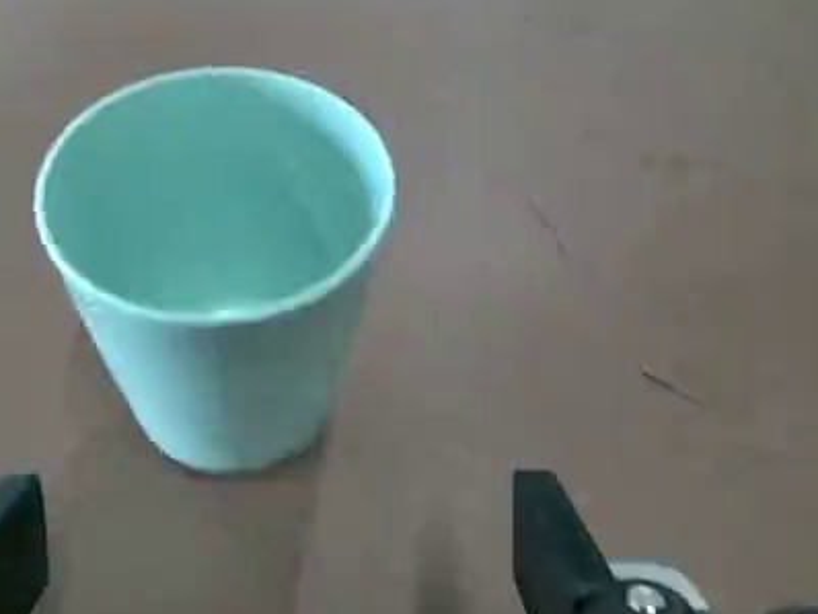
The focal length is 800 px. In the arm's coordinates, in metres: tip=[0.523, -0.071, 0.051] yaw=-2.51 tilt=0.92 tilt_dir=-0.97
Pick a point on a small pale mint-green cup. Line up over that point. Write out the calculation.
Small pale mint-green cup: pixel (214, 204)
Going straight down, the gripper lands at: (285, 576)
Gap right in the picture: about -0.023 m
Gap up in the picture: about 0.084 m
Picture right, in the arm's axes = (cos(yaw), sin(yaw)) = (cos(-2.51), sin(-2.51)) = (-0.807, -0.590)
Picture up, in the arm's axes = (-sin(yaw), cos(yaw)) = (0.590, -0.807)
Move = gap right * picture right + gap up * picture up = -0.023 * (-0.807, -0.590) + 0.084 * (0.590, -0.807) = (0.068, -0.054) m
Goal = tip + move = (0.523, -0.071) + (0.068, -0.054) = (0.591, -0.125) m
Distance to move = sqrt(0.068^2 + (-0.054)^2) = 0.087 m
Lined up before the move (within 0.02 m)? 0.087 >= 0.02, so no
